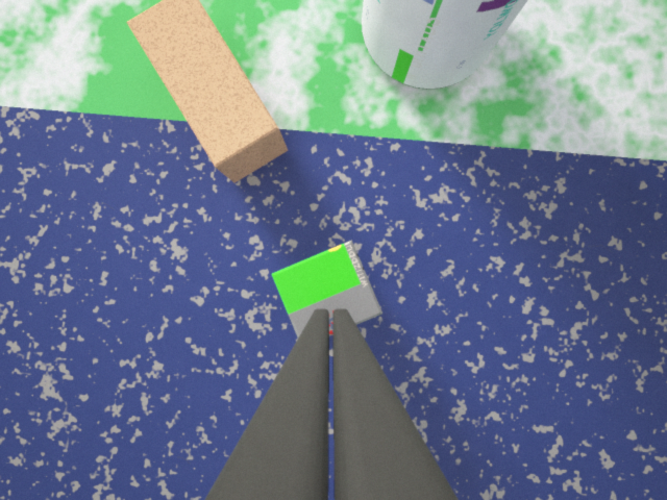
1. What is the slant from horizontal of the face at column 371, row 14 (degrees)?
90
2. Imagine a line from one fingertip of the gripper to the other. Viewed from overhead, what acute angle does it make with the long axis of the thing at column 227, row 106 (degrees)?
58
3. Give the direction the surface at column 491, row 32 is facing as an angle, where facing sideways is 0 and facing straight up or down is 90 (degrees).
1
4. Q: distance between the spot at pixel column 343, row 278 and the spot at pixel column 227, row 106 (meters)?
0.09
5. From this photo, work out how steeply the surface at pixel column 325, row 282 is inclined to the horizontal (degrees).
0
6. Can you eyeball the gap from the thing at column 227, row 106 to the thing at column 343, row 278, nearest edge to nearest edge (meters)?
0.05
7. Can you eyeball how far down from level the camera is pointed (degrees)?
87
